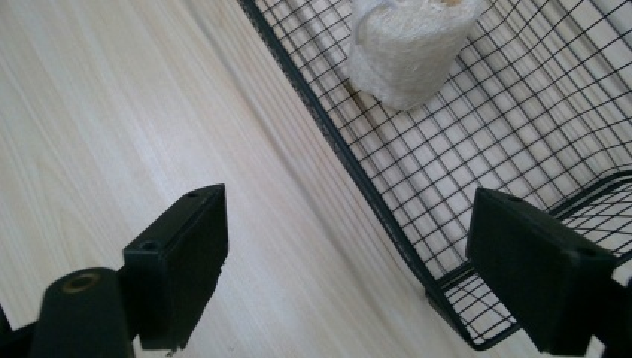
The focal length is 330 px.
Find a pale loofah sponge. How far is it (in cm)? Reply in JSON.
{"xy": [409, 32], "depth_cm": 13.8}
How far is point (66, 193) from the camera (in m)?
0.234
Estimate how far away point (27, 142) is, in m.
0.241
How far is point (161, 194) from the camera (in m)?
0.228
